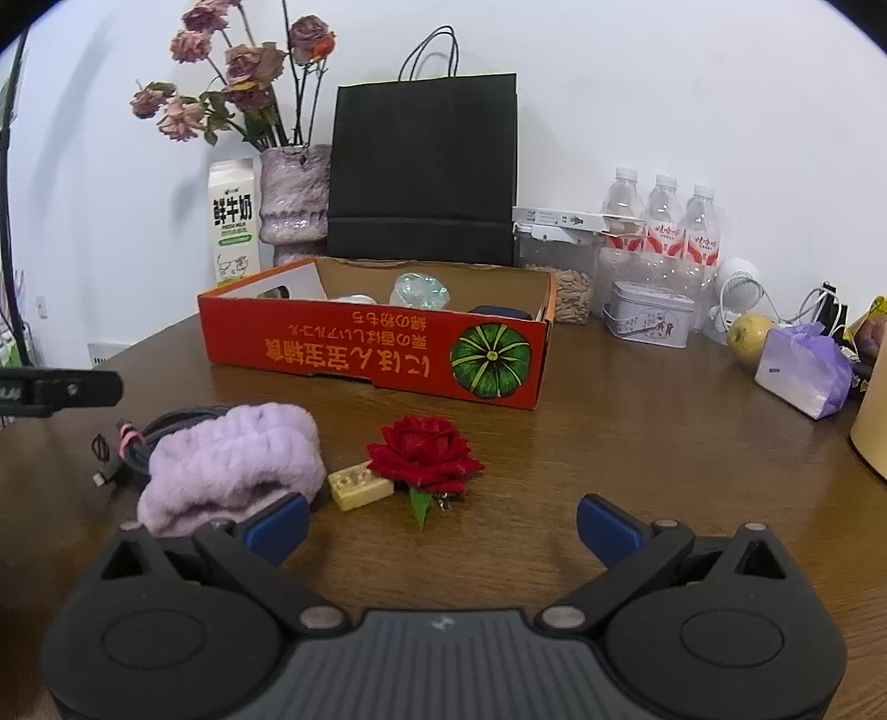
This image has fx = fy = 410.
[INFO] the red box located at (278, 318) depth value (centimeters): 32
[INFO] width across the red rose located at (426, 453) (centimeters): 5
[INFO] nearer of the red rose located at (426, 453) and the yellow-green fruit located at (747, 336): red rose
